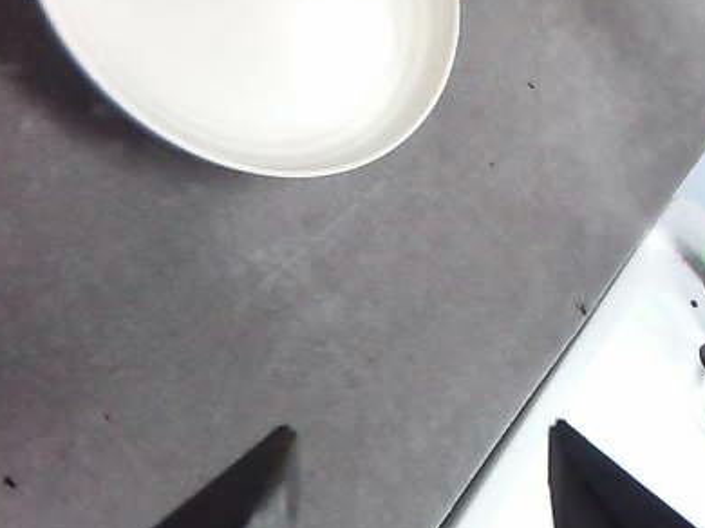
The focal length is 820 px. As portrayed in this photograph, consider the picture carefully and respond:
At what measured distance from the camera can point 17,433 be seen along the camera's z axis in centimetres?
34.2

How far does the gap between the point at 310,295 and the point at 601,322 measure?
192 mm

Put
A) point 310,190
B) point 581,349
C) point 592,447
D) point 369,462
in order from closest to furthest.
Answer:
point 592,447 → point 369,462 → point 310,190 → point 581,349

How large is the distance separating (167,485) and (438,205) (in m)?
0.22

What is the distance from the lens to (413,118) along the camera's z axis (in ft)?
1.52

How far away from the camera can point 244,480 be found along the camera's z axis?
103 mm

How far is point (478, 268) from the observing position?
475mm

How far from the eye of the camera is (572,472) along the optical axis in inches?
3.93

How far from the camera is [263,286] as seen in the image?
1.355 feet

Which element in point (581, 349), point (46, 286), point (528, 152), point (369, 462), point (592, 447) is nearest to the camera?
point (592, 447)

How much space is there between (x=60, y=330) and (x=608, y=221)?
34.4 cm

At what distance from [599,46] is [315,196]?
0.29m

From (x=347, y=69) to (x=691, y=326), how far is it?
279 mm

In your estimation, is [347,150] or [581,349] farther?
[581,349]

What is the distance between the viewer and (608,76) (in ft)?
1.95

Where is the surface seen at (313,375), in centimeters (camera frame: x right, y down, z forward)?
(-1.9, 5.5, 40.6)

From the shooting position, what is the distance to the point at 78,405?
35.6cm

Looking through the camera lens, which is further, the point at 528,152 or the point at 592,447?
the point at 528,152

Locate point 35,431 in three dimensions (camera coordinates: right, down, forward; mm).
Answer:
(-127, 67, 345)

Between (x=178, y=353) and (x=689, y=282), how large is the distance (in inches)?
13.74

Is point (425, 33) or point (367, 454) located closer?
point (367, 454)

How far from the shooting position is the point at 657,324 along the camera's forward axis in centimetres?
51.5

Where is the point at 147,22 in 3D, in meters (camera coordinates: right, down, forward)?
(-0.104, -0.124, 0.431)
